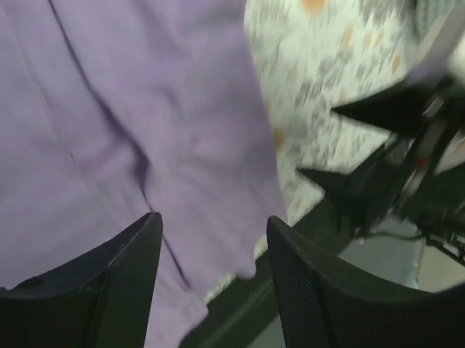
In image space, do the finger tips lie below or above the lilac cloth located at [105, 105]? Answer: The finger tips appear below the lilac cloth located at [105, 105] in the picture.
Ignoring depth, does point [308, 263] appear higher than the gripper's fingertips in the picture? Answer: No.
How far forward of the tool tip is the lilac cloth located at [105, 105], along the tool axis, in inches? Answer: 3.2 inches or so.
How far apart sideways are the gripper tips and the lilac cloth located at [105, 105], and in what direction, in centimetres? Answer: 6.5 centimetres left, approximately.
